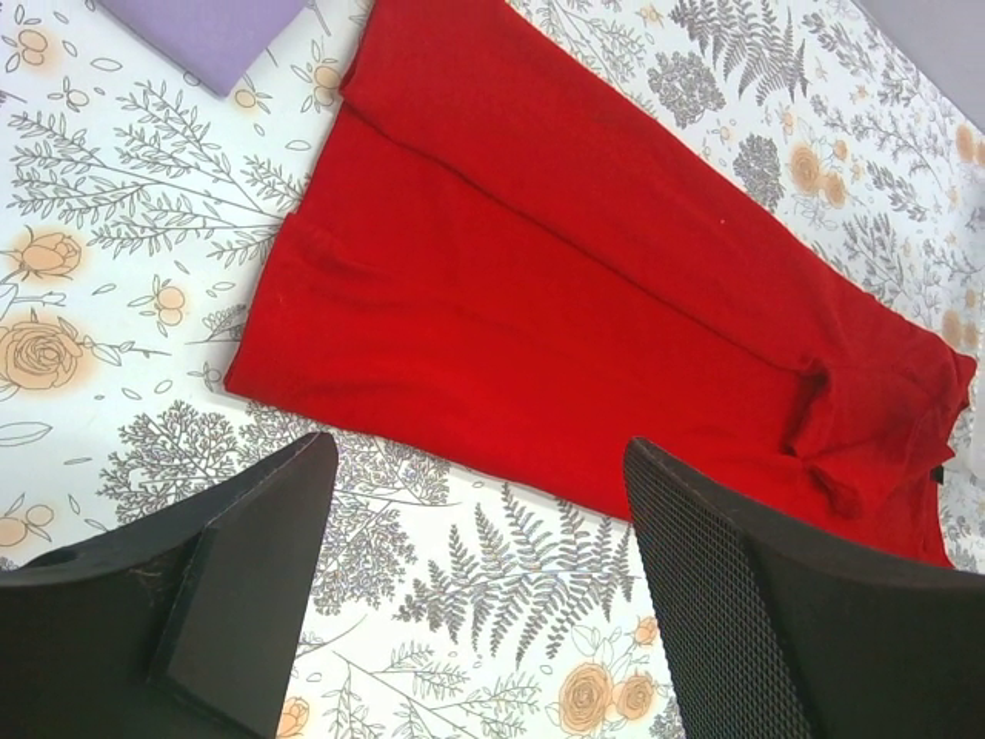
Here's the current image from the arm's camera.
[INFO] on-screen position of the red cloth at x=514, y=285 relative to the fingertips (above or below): above
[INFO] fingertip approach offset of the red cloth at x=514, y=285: 17 centimetres
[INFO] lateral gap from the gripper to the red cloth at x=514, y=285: right by 2 centimetres
